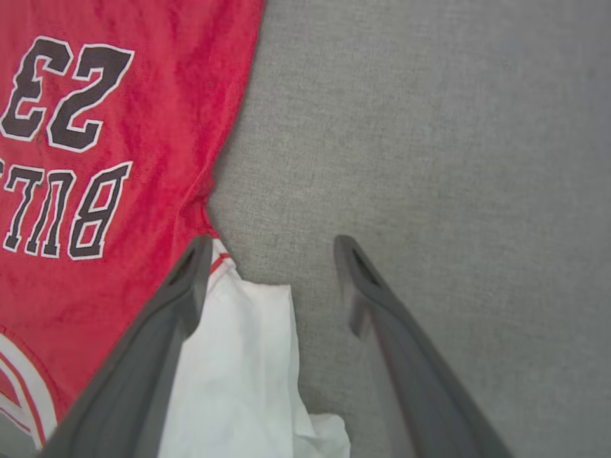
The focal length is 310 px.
Tell me the distance from the camera to the spot at (321, 306). Tell me briefly.
The camera depth at the spot at (321, 306) is 18.5 centimeters.

Which of the slack sleeve seen at (245, 357) and the spot at (99, 441) is at the front, depth-wise? Answer in a sentence.
For the slack sleeve seen at (245, 357) versus the spot at (99, 441), closer to the camera is the spot at (99, 441).

Estimate the real-world distance between the slack sleeve seen at (245, 357) and the spot at (196, 214). Answer in a sentence.
A straight line from the slack sleeve seen at (245, 357) to the spot at (196, 214) would be 8.8 centimeters long.

Range to the spot at (196, 214)? Answer in a sentence.
The camera is separated from the spot at (196, 214) by 18.6 centimeters.

What's the depth to the spot at (376, 423)? Answer in a sentence.
The camera sees the spot at (376, 423) at a depth of 18.3 centimeters.

The spot at (54, 70): less than 9.4 centimeters from camera? (Y/N)
N

How far away from the viewer does the spot at (602, 293) sit? Answer in a sentence.
Measured from the camera, the spot at (602, 293) is 18.9 centimeters away.

